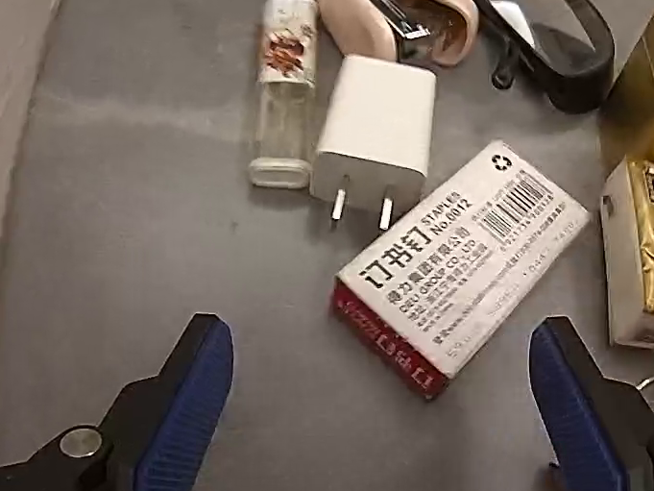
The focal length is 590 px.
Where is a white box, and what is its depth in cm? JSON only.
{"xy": [441, 282], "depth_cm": 14.6}
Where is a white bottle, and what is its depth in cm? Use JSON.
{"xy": [286, 47], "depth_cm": 19.6}
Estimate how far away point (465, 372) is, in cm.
14.7
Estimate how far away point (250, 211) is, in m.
0.167
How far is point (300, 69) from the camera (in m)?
0.191
